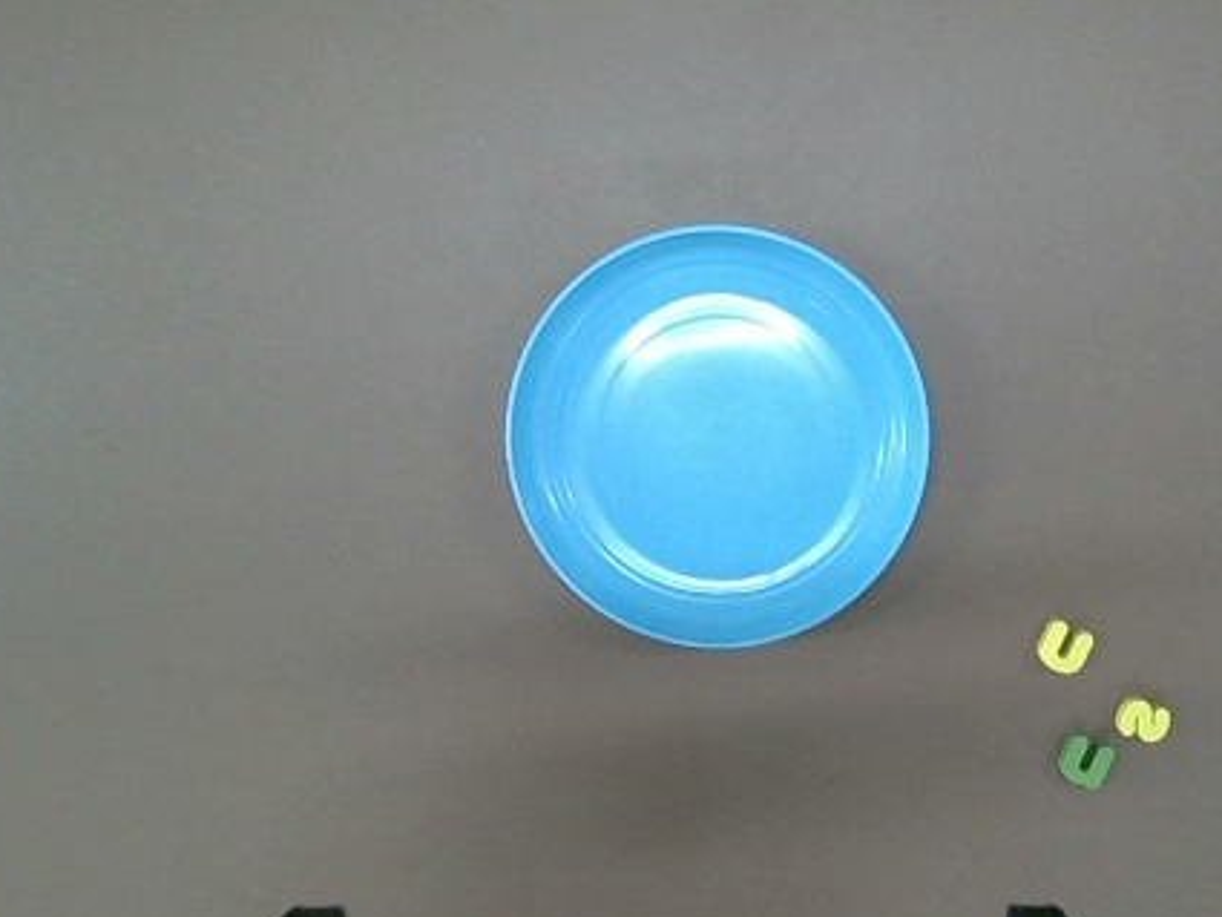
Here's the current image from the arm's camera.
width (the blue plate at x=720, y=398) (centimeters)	19.6
